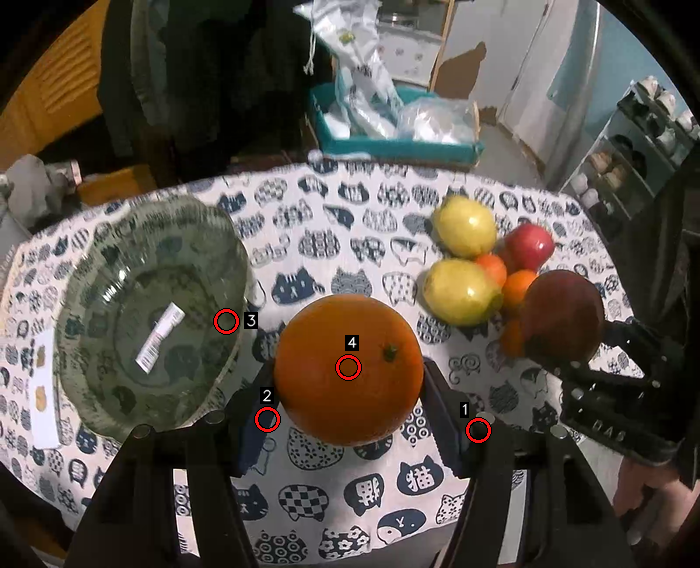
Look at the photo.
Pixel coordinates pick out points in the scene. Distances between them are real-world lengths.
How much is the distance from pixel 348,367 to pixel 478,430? 0.047 metres
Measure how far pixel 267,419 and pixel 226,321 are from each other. 0.162 metres
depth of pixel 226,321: 0.228 metres
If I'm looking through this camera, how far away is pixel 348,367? 0.088 metres
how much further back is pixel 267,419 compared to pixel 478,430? 0.023 metres
